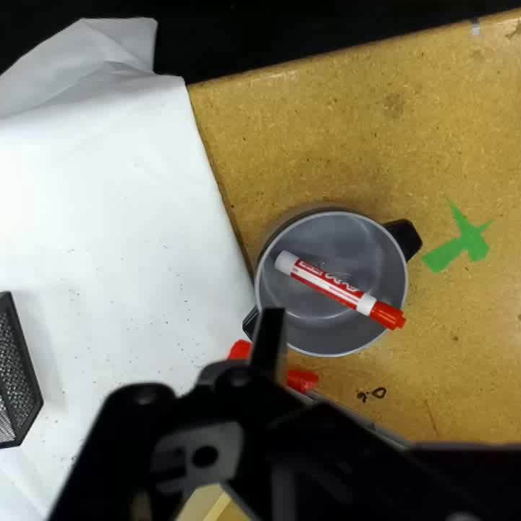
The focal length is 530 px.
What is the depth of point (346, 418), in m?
0.096
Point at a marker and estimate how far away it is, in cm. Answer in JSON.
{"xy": [291, 266], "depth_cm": 45.2}
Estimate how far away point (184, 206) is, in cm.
44.1
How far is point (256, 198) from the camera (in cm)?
45.3
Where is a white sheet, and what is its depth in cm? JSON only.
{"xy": [50, 203], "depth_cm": 42.2}
